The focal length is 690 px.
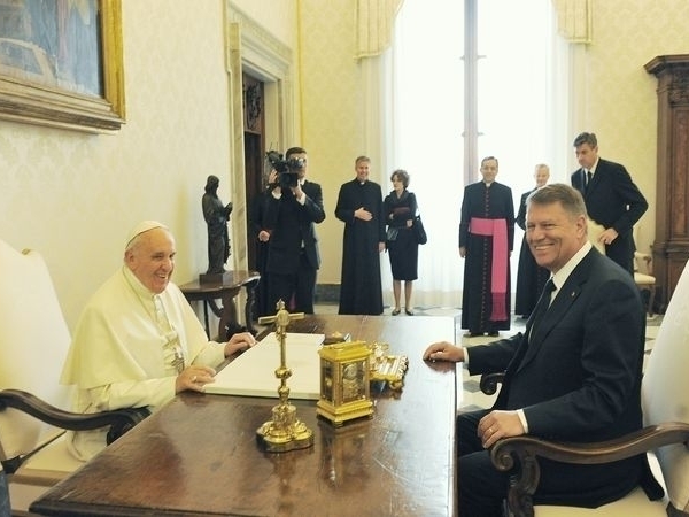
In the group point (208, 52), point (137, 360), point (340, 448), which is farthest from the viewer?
point (208, 52)

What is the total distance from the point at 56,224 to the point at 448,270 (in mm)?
5033

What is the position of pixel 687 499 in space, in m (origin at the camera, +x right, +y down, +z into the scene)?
(0.82, 0.58, 1.65)

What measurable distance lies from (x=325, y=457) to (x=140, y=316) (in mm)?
1038

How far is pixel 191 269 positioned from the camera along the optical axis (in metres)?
4.61

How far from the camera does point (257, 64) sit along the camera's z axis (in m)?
6.23

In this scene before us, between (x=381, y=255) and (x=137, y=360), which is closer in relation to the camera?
(x=137, y=360)

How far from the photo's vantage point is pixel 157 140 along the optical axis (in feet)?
13.5

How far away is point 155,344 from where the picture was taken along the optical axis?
86.6 inches

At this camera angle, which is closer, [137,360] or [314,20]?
[137,360]

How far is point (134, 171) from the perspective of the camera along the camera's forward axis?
382 centimetres

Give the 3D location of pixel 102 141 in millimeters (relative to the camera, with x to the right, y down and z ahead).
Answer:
(-1216, -586, 3455)

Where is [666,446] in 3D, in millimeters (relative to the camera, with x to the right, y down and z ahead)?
(834, 486, 1781)

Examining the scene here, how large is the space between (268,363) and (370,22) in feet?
19.7

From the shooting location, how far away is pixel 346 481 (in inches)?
50.8

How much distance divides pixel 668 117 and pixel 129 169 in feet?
17.1

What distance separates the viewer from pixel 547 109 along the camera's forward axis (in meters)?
7.15

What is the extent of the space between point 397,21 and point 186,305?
564 cm

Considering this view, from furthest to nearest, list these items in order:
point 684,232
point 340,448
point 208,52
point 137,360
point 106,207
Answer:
point 684,232, point 208,52, point 106,207, point 137,360, point 340,448

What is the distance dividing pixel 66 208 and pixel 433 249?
4.88 meters

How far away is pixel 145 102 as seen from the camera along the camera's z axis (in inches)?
156

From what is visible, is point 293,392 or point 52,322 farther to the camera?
point 52,322

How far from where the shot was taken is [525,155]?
7.25m
